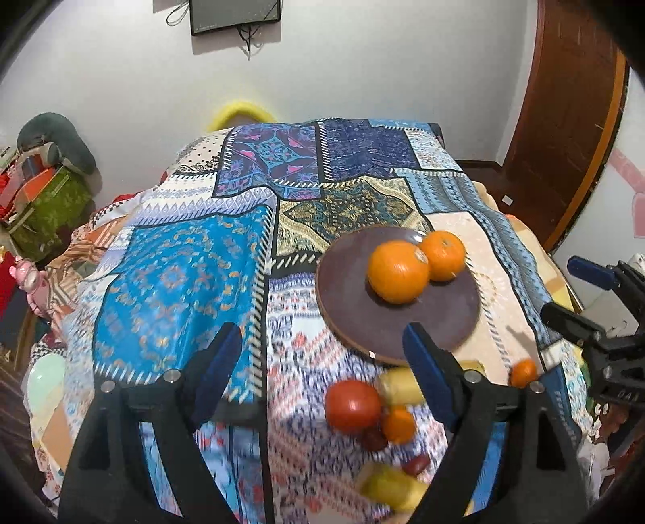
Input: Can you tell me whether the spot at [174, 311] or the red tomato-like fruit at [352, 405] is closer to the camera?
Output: Checking the spot at [174, 311] against the red tomato-like fruit at [352, 405], the one with less depth is the red tomato-like fruit at [352, 405].
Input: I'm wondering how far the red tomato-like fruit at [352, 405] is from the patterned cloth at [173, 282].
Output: The segment joining the patterned cloth at [173, 282] and the red tomato-like fruit at [352, 405] has a length of 22.7 centimeters.
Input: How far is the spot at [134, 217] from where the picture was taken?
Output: The spot at [134, 217] lies at roughly 33.3 centimeters from the camera.
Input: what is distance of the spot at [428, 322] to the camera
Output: In this image, the depth of the spot at [428, 322] is roughly 24.6 centimeters.
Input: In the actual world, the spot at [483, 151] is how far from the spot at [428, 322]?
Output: Measured point to point, the spot at [483, 151] and the spot at [428, 322] are 214.0 centimeters apart.
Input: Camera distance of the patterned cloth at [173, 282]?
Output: The distance between the lens and the patterned cloth at [173, 282] is 24.6 centimeters.
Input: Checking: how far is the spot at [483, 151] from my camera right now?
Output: Seen from the camera, the spot at [483, 151] lies at a depth of 165.3 centimeters.
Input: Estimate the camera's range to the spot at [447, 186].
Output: The spot at [447, 186] appears at a camera distance of 44.7 centimeters.
